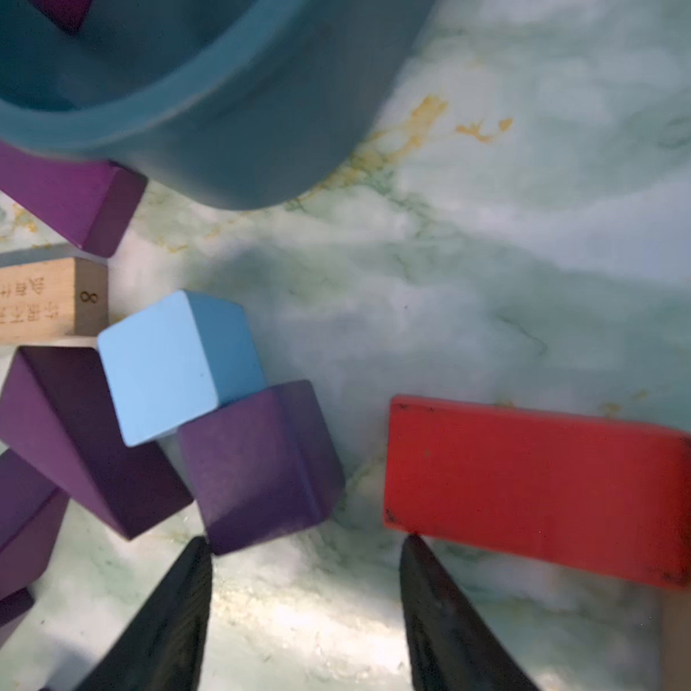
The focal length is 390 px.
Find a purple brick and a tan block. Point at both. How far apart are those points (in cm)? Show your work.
Purple brick: pixel (56, 423), depth ≈ 10.8 cm
Tan block: pixel (29, 303), depth ≈ 13.4 cm
Gap in the image plane ≈ 4.2 cm
Depth gap = 13.4 − 10.8 = 2.6 cm
Total distance = √(gap in the image plane² + depth gap²) = √(4.2² + 2.6²) = 4.9 cm
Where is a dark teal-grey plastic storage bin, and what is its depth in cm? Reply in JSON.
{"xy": [229, 97], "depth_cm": 5.9}
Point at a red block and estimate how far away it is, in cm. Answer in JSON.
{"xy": [570, 490], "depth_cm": 8.5}
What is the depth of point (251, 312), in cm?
12.5
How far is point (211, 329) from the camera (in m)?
0.10
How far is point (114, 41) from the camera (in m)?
0.14
